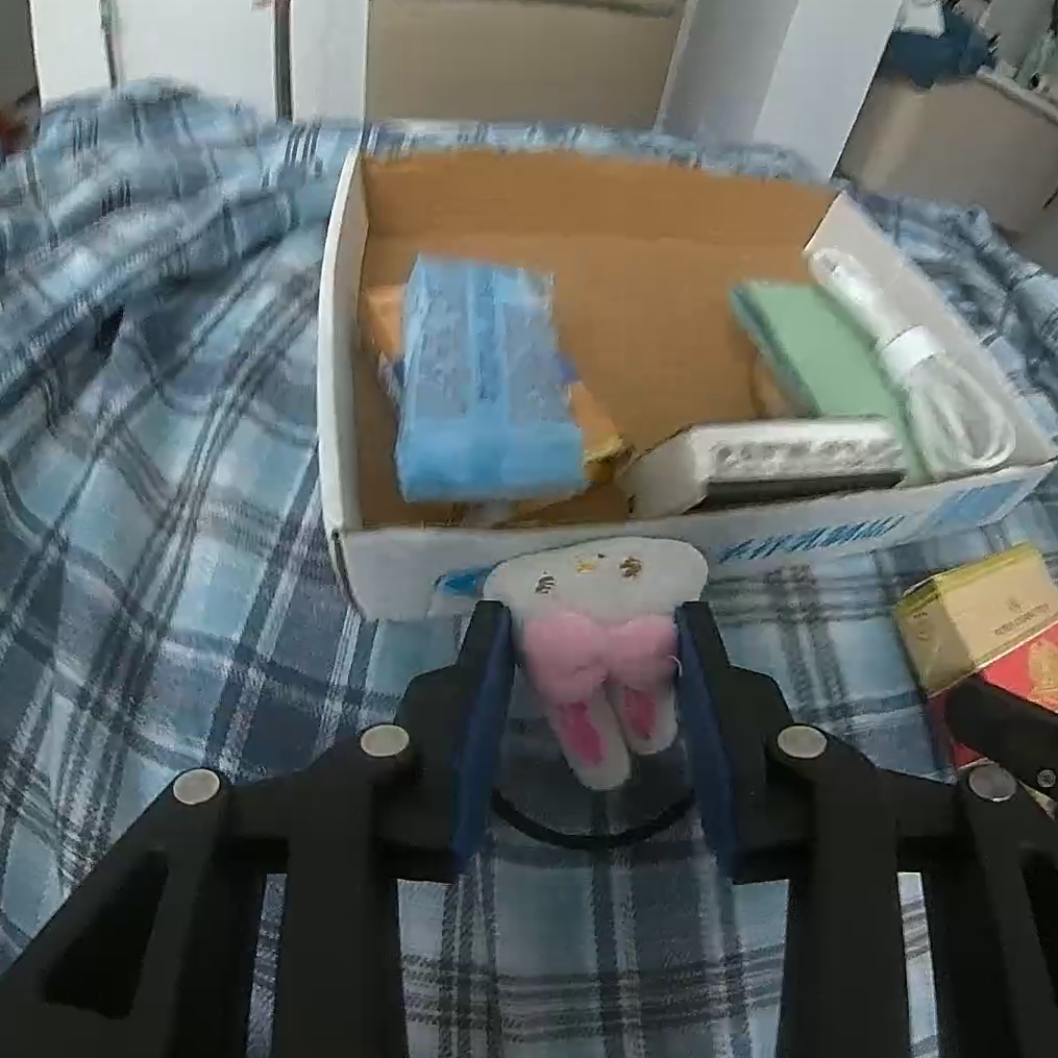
### Set the gripper width for the blue packet at <490, 425>: how wide is it? Answer in a sentence.
That'd be about 3.8 cm.

### Quick one: depth of the small white plush toy at <594, 605>? Answer in a sentence.
It's 11.6 cm away.

